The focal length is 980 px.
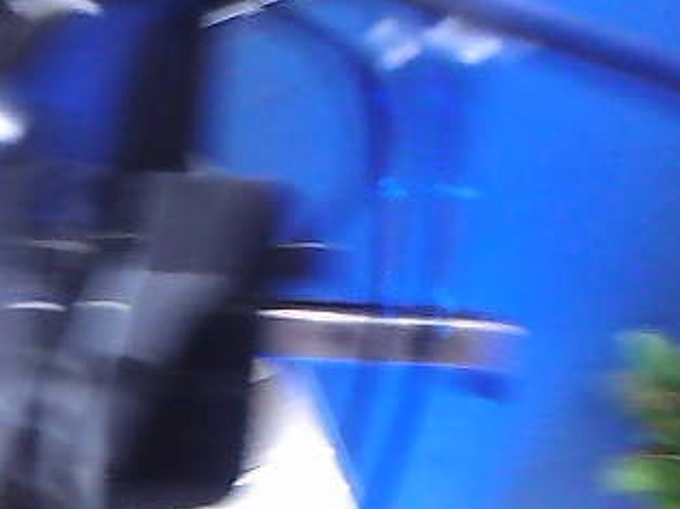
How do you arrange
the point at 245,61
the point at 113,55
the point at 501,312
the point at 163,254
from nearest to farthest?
the point at 163,254
the point at 113,55
the point at 245,61
the point at 501,312

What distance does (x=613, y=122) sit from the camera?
0.504m

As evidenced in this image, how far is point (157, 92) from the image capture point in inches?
7.38

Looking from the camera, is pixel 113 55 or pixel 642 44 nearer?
pixel 113 55

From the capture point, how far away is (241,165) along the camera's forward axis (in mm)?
505

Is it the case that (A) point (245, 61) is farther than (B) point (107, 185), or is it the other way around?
(A) point (245, 61)

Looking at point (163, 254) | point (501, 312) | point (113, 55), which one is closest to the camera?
point (163, 254)

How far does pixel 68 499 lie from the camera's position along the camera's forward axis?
15.0 cm

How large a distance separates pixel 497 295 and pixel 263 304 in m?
0.384

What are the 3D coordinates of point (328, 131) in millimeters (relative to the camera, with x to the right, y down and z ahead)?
(-6, -63, 497)

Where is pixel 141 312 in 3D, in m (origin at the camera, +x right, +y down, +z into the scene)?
(-0.031, 0.009, 0.154)

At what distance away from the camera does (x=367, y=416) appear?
58.7cm

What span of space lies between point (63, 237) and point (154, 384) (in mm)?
30

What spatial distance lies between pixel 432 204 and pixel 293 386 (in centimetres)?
13.7

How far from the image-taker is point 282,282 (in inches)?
7.35

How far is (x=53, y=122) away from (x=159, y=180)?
2.4 centimetres

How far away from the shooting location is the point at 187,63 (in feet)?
0.618

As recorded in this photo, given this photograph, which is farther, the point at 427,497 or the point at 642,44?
the point at 427,497

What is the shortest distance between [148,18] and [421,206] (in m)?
0.348

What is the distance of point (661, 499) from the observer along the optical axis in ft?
1.743

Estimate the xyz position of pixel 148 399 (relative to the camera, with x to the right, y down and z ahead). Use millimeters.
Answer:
(-31, 23, 161)

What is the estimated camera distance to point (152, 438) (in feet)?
0.532

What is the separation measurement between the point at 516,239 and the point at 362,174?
91 millimetres
